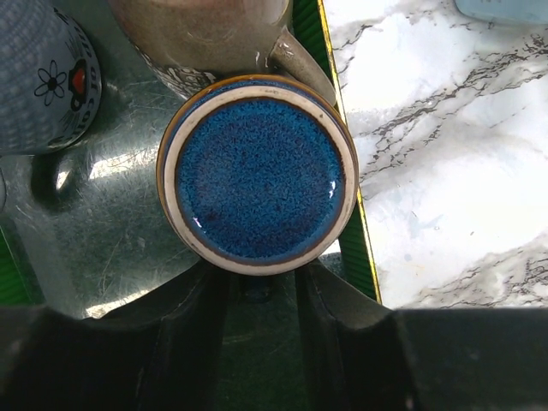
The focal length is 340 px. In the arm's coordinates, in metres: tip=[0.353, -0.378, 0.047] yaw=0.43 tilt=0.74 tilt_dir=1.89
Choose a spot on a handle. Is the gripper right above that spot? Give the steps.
Handle: pixel (288, 53)
Where the gripper would land: (258, 238)
Error right in the image ≈ 0.009 m
Error up in the image ≈ 0.076 m
Image right, in the arm's axes = (cos(yaw), sin(yaw)) = (cos(0.43), sin(0.43)) = (0.909, 0.417)
Image up, in the arm's axes = (-sin(yaw), cos(yaw)) = (-0.417, 0.909)
Move = error right × image right + error up × image up = 0.009 × (0.909, 0.417) + 0.076 × (-0.417, 0.909) = (-0.024, 0.073) m
Goal = tip + move = (0.353, -0.378) + (-0.024, 0.073) = (0.329, -0.305) m
Distance to move = √((-0.024)² + 0.073²) = 0.077 m
Lined up (within 0.02 m)? 0.077 ≥ 0.02, so no
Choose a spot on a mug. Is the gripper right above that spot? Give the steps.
Mug: pixel (258, 160)
Where the gripper would land: (258, 238)
Error right in the image ≈ -0.004 m
Error up in the image ≈ 0.039 m
Image right, in the arm's axes = (cos(yaw), sin(yaw)) = (cos(0.43), sin(0.43)) = (0.909, 0.417)
Image up, in the arm's axes = (-sin(yaw), cos(yaw)) = (-0.417, 0.909)
Move = error right × image right + error up × image up = -0.004 × (0.909, 0.417) + 0.039 × (-0.417, 0.909) = (-0.020, 0.034) m
Goal = tip + move = (0.353, -0.378) + (-0.020, 0.034) = (0.333, -0.344) m
Distance to move = √((-0.020)² + 0.034²) = 0.039 m
Lined up (within 0.02 m)? 0.039 ≥ 0.02, so no
